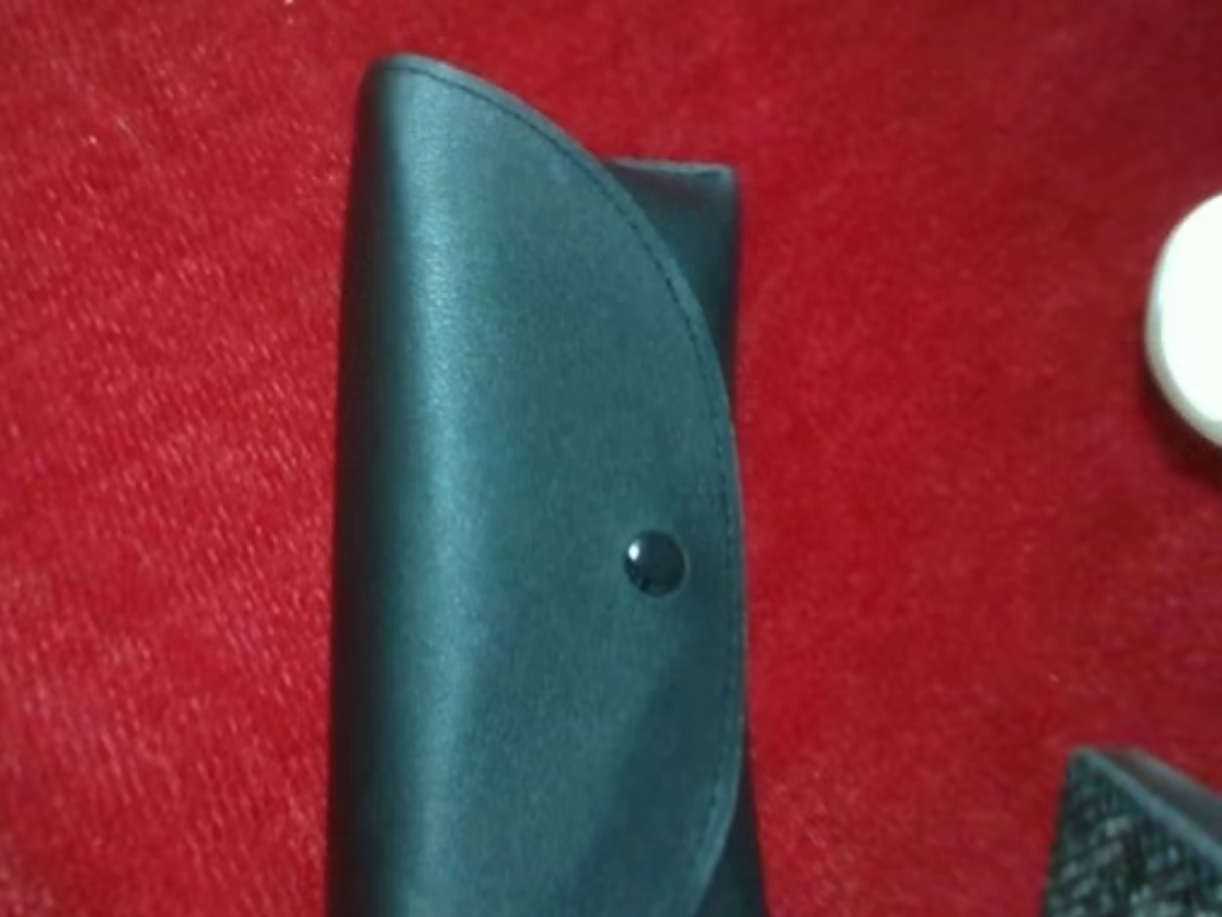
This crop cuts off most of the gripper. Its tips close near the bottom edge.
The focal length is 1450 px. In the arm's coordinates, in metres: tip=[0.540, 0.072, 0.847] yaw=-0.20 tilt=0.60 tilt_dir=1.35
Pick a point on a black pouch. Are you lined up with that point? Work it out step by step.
Black pouch: pixel (548, 906)
Going straight down, the gripper lands at: (463, 853)
Offset right in the image ≈ 0.012 m
Offset up in the image ≈ -0.007 m
Image right, in the arm's axes = (cos(yaw), sin(yaw)) = (cos(-0.20), sin(-0.20)) = (0.980, -0.199)
Image up, in the arm's axes = (-sin(yaw), cos(yaw)) = (0.199, 0.980)
Move = offset right * image right + offset up * image up = 0.012 * (0.980, -0.199) + (-0.007) * (0.199, 0.980) = (0.010, -0.009) m
Goal = tip + move = (0.540, 0.072) + (0.010, -0.009) = (0.550, 0.063) m
Distance to move = sqrt(0.010^2 + (-0.009)^2) = 0.013 m
Lined up (within 0.02 m)? 0.013 < 0.02, so yes
